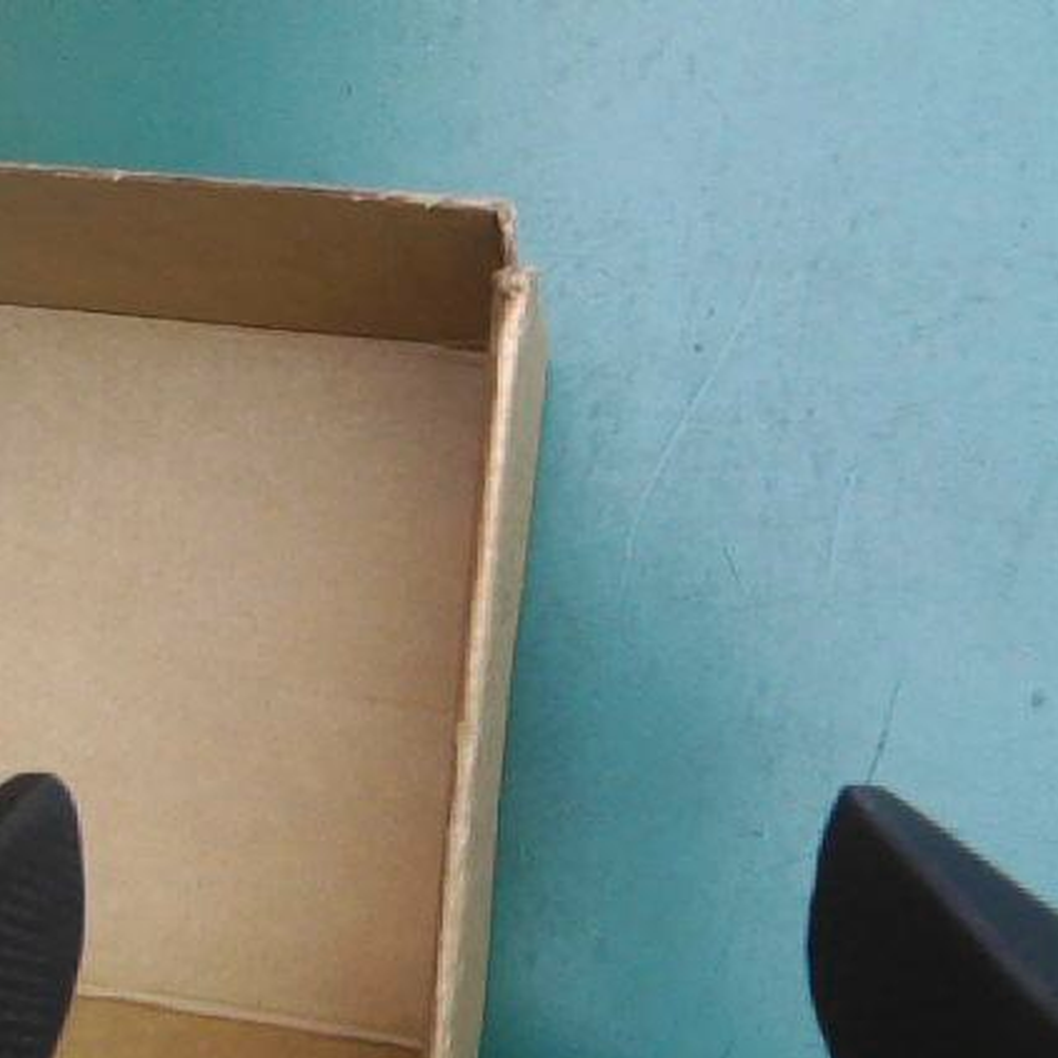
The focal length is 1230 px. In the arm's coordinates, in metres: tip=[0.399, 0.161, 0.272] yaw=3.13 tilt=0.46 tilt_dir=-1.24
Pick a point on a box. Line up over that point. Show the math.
Box: at (118, 481)
Going straight down, the gripper lands at: (559, 728)
Error right in the image ≈ -0.114 m
Error up in the image ≈ 0.060 m
Image right, in the arm's axes = (cos(yaw), sin(yaw)) = (cos(3.13), sin(3.13)) = (-1.000, 0.012)
Image up, in the arm's axes = (-sin(yaw), cos(yaw)) = (-0.012, -1.000)
Move = error right · image right + error up · image up = -0.114 · (-1.000, 0.012) + 0.060 · (-0.012, -1.000) = (0.113, -0.061) m
Goal = tip + move = (0.399, 0.161) + (0.113, -0.061) = (0.512, 0.100) m
Distance to move = √(0.113² + (-0.061)²) = 0.128 m
Lined up already (within 0.02 m)? 0.128 ≥ 0.02, so no
